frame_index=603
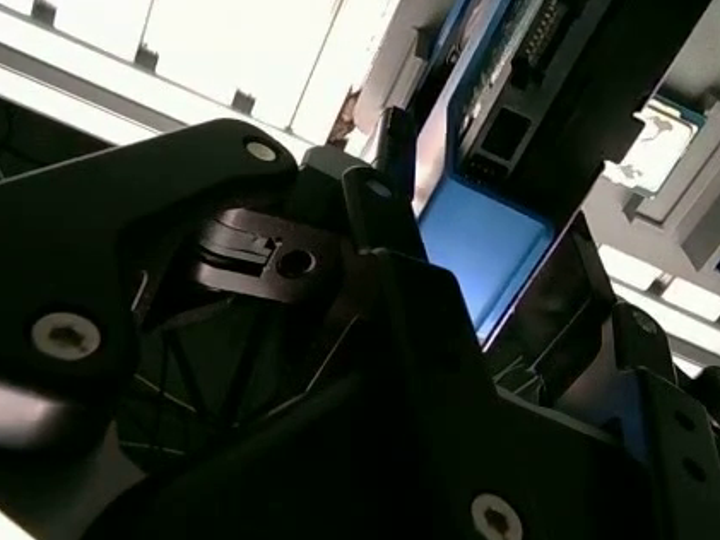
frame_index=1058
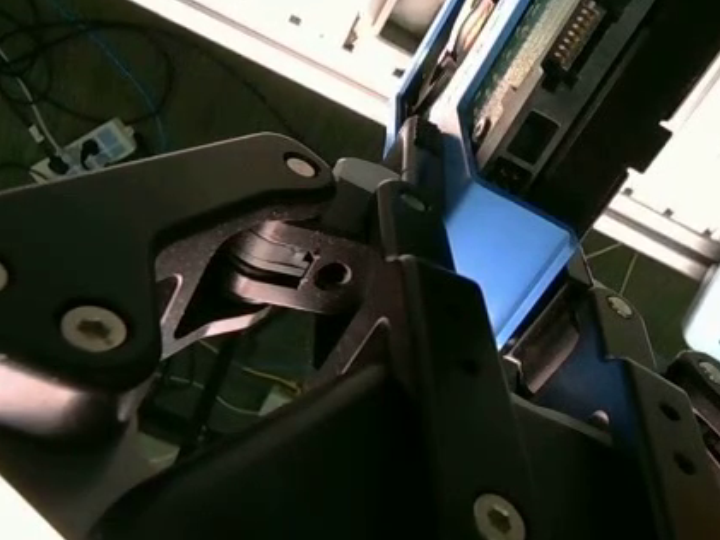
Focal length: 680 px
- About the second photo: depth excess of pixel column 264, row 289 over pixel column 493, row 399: 3.0 cm
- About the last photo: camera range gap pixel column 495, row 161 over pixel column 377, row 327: 3.2 cm
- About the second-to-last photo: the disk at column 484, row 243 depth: 11.6 cm
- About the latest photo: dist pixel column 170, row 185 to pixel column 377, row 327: 3.4 cm
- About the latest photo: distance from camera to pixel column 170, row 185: 9.3 cm
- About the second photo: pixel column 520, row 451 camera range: 7.5 cm
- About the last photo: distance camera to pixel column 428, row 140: 15.0 cm
